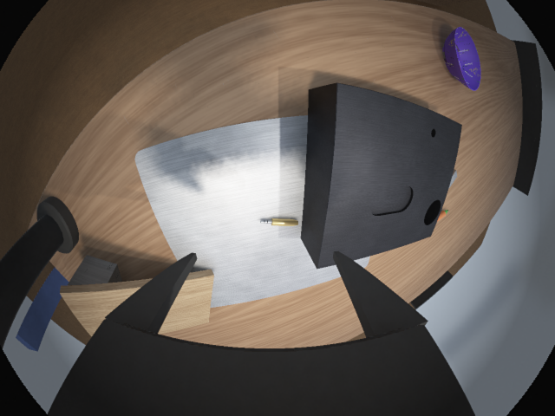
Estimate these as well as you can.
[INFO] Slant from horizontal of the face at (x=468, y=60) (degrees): 57°
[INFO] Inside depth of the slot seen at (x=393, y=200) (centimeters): 0.4 cm
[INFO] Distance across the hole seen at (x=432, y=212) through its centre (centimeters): 4.2 cm
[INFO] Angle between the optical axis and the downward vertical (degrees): 30°
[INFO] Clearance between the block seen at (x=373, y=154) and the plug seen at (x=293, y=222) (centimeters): 0.7 cm
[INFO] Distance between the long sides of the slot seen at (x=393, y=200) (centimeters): 3.3 cm
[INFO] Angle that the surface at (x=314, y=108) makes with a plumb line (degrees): 0°
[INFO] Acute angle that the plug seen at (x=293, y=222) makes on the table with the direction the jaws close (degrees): 11°
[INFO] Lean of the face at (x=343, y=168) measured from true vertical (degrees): 90°
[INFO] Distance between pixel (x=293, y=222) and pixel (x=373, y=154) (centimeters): 12.1 cm
